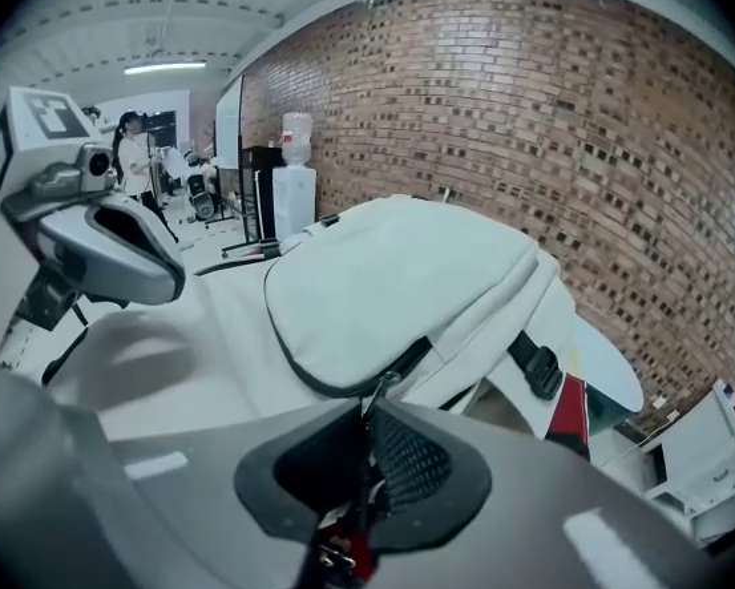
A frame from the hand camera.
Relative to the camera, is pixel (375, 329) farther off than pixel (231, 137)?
Nope.

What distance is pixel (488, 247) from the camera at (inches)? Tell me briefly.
7.3 inches or so.

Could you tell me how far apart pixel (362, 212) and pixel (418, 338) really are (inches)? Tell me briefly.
Looks like 10.3 inches.

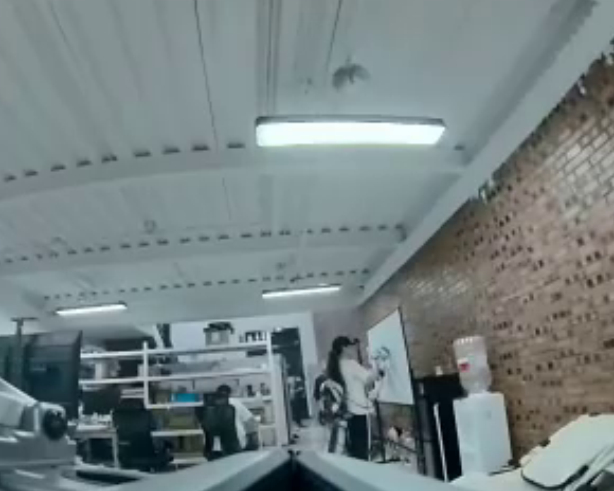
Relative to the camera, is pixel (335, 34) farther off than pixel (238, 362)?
Nope.

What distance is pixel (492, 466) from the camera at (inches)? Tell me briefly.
67.6 inches or so.

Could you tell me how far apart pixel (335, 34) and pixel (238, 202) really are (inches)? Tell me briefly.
Looks like 70.6 inches.

